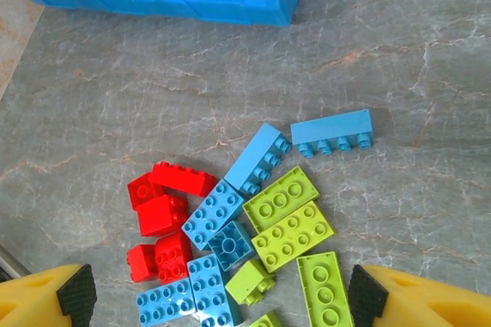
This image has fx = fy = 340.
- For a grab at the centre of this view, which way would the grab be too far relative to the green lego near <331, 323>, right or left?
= left
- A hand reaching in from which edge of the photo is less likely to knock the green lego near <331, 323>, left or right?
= left
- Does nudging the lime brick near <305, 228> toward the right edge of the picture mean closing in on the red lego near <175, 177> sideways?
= no
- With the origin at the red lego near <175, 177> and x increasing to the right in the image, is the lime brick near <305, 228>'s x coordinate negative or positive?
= positive
